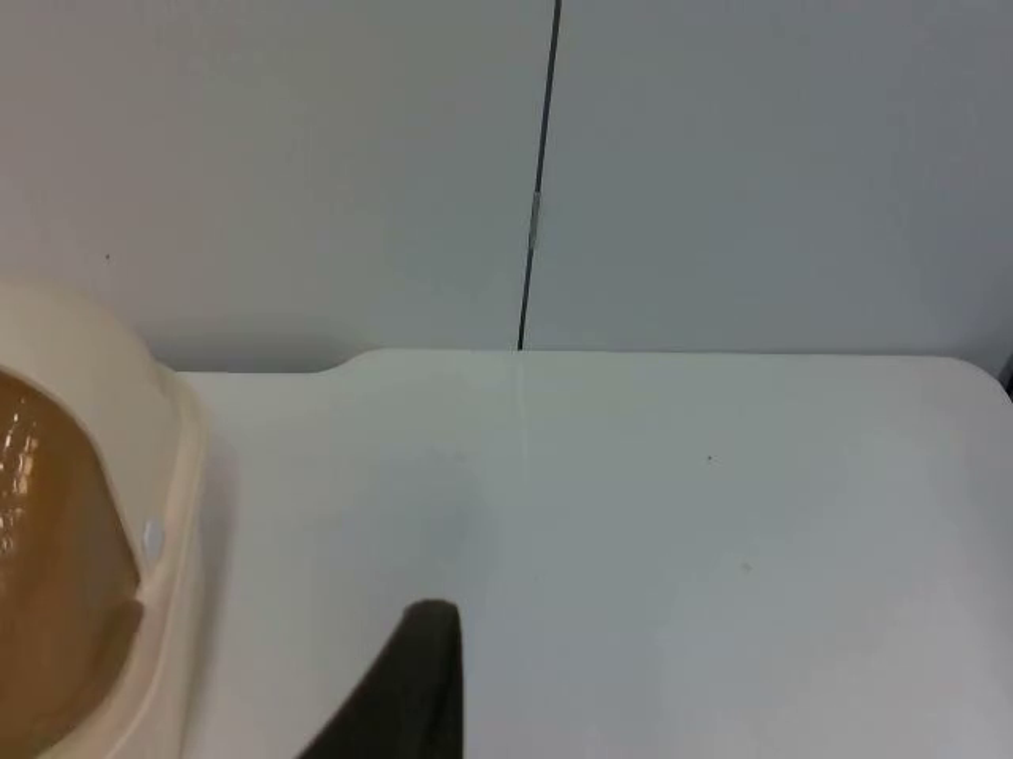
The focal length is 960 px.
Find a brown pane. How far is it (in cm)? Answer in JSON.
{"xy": [68, 573], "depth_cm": 38.2}
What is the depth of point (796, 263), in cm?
70.4
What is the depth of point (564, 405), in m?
0.715
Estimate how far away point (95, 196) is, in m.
0.629
